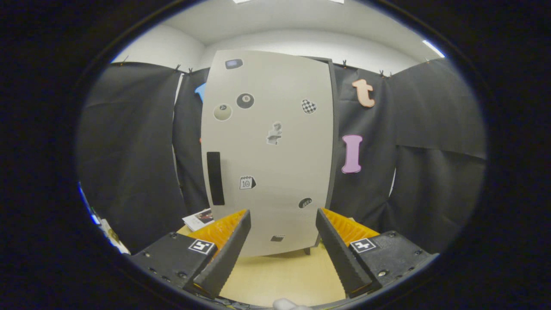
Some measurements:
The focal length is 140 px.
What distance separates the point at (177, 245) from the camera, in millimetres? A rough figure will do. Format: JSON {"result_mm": 60}
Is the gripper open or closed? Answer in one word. Open
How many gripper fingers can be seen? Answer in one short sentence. There are two gripper fingers.
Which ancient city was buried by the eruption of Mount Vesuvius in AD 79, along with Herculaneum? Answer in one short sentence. The city was Pompeii.
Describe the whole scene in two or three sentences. A pale cabinet-like panel with several stickers on it stands in the middle of the view, with dark curtains on both sides. Colourful letter shapes hang on the curtains. Two gripper fingers with orange parts reach in from the bottom.
